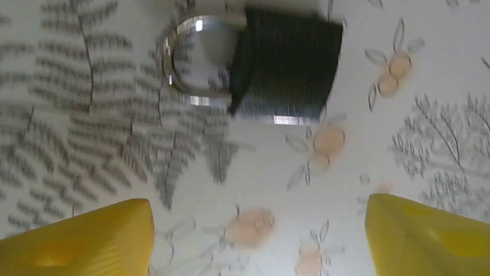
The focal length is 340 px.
Q1. Camera distance of the padlock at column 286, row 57?
A1. Roughly 0.093m

Q2. What planar nudge makes the fingers point straight at the padlock?
A2. Right 0.007m / up 0.039m

